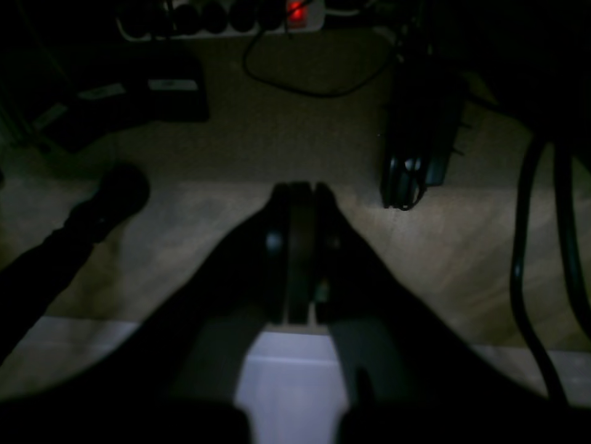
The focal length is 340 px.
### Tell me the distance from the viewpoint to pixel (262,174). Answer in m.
0.769 m.

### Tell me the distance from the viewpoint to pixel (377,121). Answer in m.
0.675 m.

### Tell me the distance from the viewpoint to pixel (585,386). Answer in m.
1.145 m.

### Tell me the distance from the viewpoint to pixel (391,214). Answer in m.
0.827 m.

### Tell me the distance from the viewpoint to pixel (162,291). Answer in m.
1.049 m.

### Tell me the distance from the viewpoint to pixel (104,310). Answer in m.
1.126 m.

